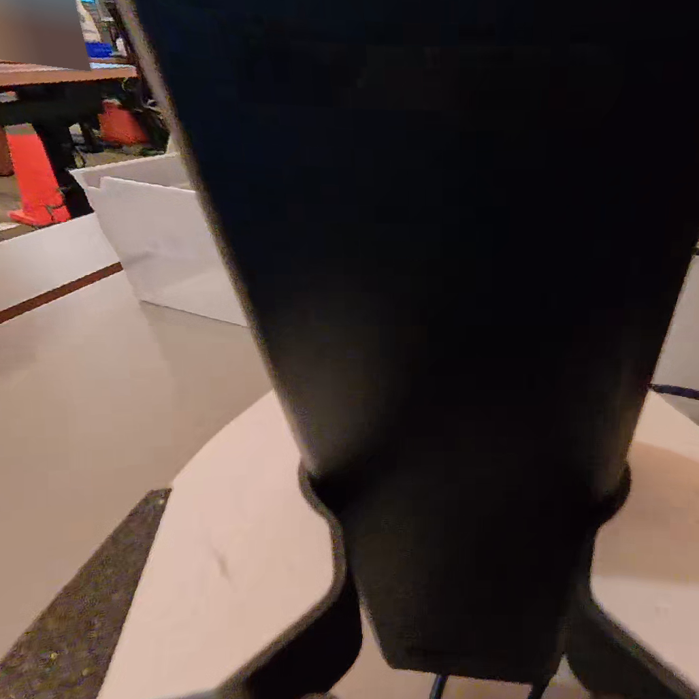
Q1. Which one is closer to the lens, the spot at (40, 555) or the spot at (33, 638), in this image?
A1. The spot at (33, 638)

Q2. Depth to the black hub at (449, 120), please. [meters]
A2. About 0.050 m

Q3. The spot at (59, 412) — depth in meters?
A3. About 0.372 m

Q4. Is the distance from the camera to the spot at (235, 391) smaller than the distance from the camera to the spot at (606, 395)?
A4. No

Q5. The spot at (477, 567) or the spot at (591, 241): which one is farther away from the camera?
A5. The spot at (477, 567)

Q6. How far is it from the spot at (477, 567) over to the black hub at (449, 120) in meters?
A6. About 0.069 m

